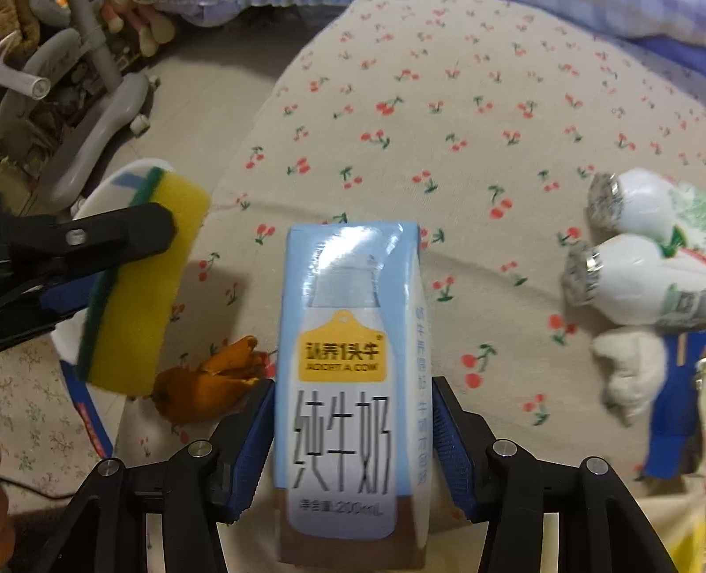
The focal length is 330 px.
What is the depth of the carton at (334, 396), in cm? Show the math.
Actual span ≈ 3.9 cm
Endpoints: (275, 397), (431, 396)
Span in pixels = √((431 − 275)² + (397 − 396)²) = 156 px
Depth = focal length × actual span / span in pixels = 330 × 3.9 / 156 = 8.2 cm
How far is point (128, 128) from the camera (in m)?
0.819
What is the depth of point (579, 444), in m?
0.104
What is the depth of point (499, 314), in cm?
12.8
